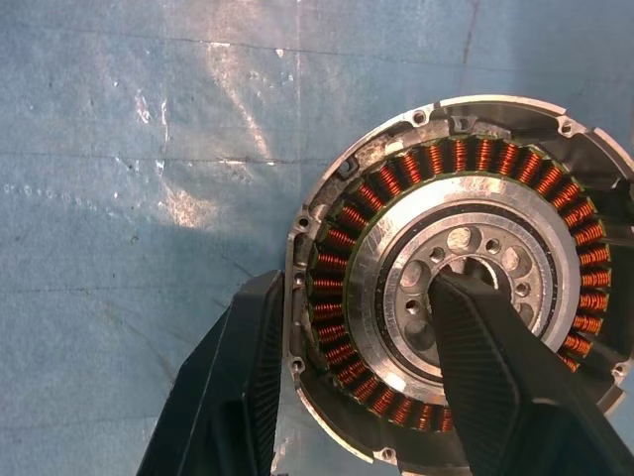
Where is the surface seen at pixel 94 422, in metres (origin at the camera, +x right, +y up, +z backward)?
(-0.065, -0.054, -0.116)

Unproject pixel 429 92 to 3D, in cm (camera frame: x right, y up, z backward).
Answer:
(3.8, 4.8, -12.6)

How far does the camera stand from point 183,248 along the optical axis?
11.7cm

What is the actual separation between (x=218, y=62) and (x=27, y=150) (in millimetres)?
58

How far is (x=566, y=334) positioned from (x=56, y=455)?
0.492 feet

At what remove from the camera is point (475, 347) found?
7.3cm

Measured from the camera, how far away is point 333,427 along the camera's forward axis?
0.100 meters

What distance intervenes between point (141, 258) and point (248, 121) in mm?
51

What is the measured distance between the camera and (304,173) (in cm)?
12.0

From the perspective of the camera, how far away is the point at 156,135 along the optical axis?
0.369 feet

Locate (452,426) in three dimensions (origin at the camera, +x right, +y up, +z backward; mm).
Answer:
(38, -51, -107)

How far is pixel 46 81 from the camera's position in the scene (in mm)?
105

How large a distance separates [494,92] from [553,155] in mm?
40

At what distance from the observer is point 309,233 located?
0.342 ft

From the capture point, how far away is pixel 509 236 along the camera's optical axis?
0.328ft

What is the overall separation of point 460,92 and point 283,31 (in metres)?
0.060

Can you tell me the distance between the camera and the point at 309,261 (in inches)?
4.15

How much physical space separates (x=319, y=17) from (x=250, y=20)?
21 mm
